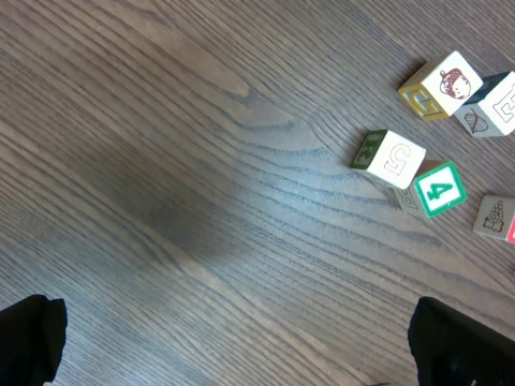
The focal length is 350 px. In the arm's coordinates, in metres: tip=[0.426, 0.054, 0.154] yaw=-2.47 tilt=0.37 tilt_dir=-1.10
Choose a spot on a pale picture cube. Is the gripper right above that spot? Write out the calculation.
Pale picture cube: at (498, 107)
Spot straight below the gripper: (205, 220)
Error right in the picture ≈ 0.189 m
Error up in the picture ≈ 0.081 m
Picture right, in the arm's axes = (cos(yaw), sin(yaw)) = (cos(-2.47), sin(-2.47)) = (-0.783, -0.622)
Picture up, in the arm's axes = (-sin(yaw), cos(yaw)) = (0.622, -0.783)
Move = error right × picture right + error up × picture up = 0.189 × (-0.783, -0.622) + 0.081 × (0.622, -0.783) = (-0.098, -0.181) m
Goal = tip + move = (0.426, 0.054) + (-0.098, -0.181) = (0.328, -0.127) m
Distance to move = √((-0.098)² + (-0.181)²) = 0.206 m
Lined up (within 0.02 m)? 0.206 ≥ 0.02, so no
